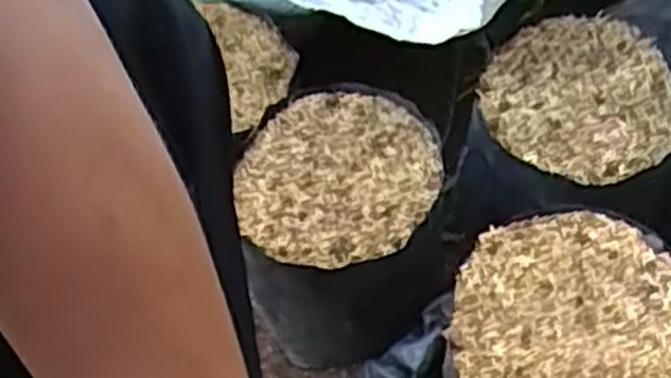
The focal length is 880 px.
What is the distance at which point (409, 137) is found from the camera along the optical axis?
668 millimetres

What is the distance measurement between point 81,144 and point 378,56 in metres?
0.640

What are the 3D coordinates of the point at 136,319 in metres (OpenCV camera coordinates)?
(-0.062, 0.041, 0.276)

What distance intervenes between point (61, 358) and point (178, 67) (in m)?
0.157

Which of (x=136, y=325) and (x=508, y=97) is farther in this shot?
(x=508, y=97)

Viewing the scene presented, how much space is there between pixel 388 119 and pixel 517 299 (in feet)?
0.623

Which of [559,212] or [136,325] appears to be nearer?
[136,325]

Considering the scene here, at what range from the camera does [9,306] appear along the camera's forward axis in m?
0.270

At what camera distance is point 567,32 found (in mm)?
714

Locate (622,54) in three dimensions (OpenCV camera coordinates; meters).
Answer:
(0.227, -0.105, 0.700)

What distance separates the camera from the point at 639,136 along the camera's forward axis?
64.3 cm

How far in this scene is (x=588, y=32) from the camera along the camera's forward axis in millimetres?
717

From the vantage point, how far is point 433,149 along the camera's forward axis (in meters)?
0.659

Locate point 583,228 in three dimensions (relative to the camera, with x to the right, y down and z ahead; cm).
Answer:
(16.9, 2.7, 59.3)

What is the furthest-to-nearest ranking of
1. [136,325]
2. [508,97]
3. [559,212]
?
[508,97] > [559,212] > [136,325]

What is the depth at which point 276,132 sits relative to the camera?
67.9cm

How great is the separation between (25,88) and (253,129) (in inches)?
16.78

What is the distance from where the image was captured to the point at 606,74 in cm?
68.4

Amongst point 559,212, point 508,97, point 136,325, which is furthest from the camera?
point 508,97

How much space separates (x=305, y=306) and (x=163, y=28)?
331 mm

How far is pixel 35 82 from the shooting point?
25.6 centimetres

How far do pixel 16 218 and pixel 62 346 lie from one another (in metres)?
0.043
